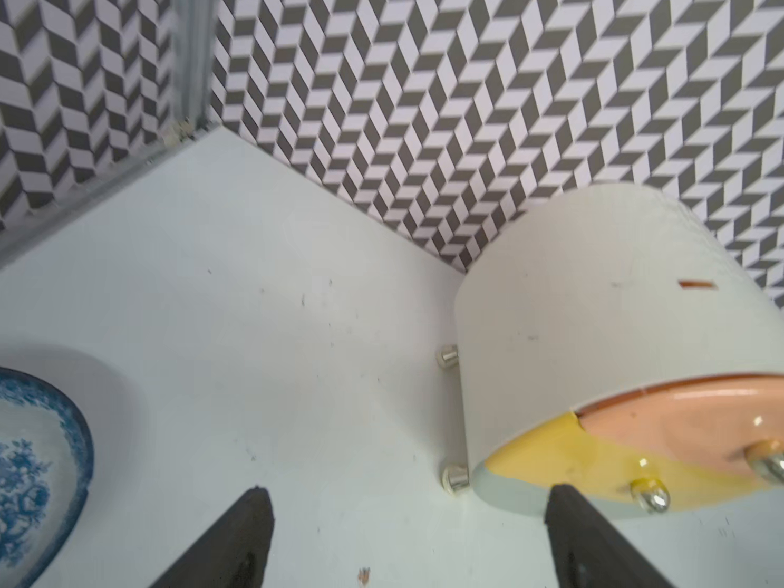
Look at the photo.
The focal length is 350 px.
Along the approach axis only, how far from the fingertips to the drawer at x=669, y=417? In mm, please.
=> 75 millimeters.
Left or right: which way must the jaws travel to line up with the drawer at x=669, y=417?
=> Right.
